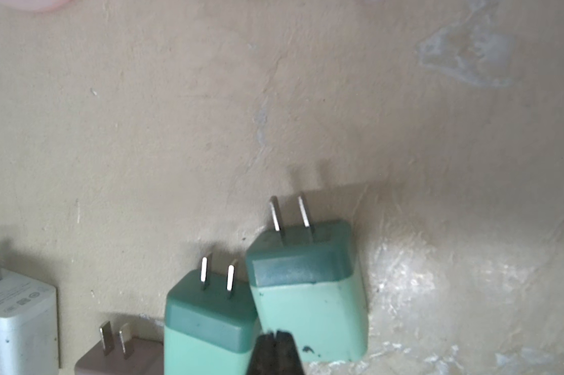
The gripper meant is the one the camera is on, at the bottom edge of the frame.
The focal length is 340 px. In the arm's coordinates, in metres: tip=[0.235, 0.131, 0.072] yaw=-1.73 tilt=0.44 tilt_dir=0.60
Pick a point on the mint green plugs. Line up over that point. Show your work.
Mint green plugs: at (311, 305)
Going straight down, the gripper lands at: (301, 302)
Error right in the picture ≈ 0.003 m
Error up in the picture ≈ -0.001 m
Picture right, in the arm's axes = (cos(yaw), sin(yaw)) = (cos(-1.73), sin(-1.73)) = (-0.159, -0.987)
Picture up, in the arm's axes = (-sin(yaw), cos(yaw)) = (0.987, -0.159)
Move = error right · picture right + error up · picture up = 0.003 · (-0.159, -0.987) + (-0.001) · (0.987, -0.159) = (-0.001, -0.003) m
New position = tip + move = (0.235, 0.131) + (-0.001, -0.003) = (0.234, 0.128) m
Length of the move = √((-0.001)² + (-0.003)²) = 0.003 m
Lined up before moving (within 0.02 m)? 0.003 < 0.02, so yes
